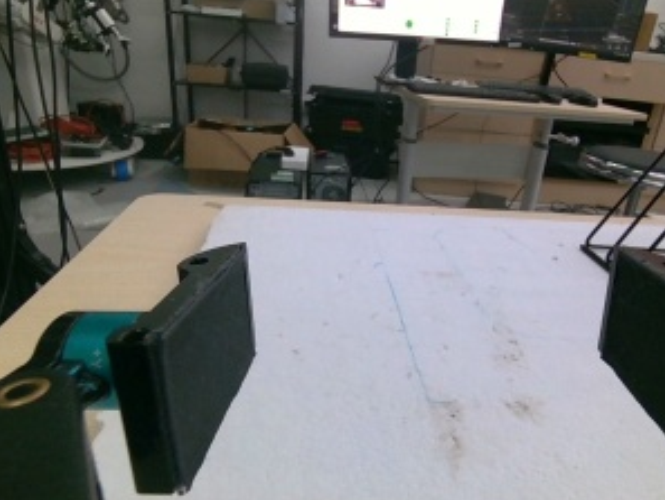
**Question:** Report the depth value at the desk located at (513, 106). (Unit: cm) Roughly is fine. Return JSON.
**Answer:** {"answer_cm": 143}

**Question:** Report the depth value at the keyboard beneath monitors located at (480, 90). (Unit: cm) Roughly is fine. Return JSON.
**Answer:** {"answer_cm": 157}

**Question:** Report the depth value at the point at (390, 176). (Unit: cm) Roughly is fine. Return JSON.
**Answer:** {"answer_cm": 282}

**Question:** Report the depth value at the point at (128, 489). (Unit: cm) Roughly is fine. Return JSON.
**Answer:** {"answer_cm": 18}

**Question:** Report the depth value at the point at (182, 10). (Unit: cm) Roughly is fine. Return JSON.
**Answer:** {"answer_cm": 273}

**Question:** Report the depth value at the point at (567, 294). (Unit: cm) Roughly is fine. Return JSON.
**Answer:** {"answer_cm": 32}

